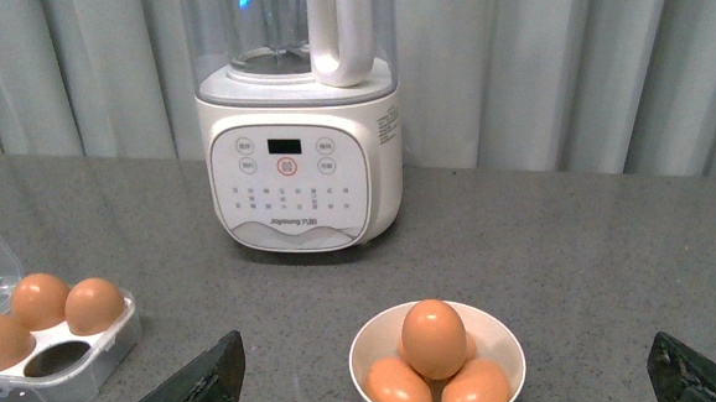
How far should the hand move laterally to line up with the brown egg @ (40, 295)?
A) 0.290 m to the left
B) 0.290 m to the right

A

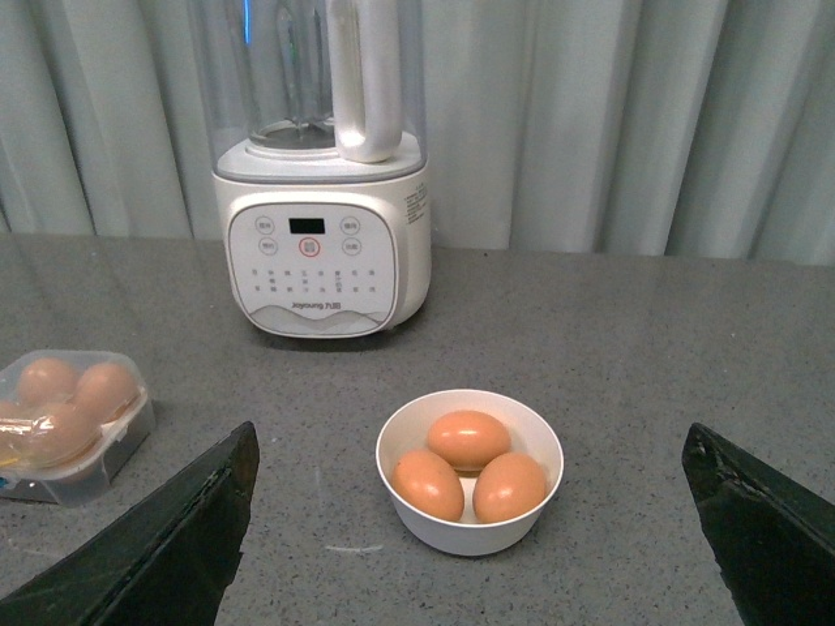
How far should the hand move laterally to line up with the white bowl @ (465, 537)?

0.019 m to the right

